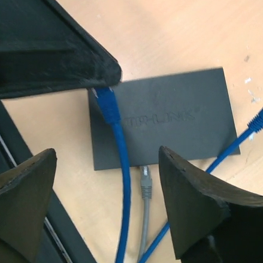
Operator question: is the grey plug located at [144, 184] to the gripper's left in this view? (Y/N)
N.
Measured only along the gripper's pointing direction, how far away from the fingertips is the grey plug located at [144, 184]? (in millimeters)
34
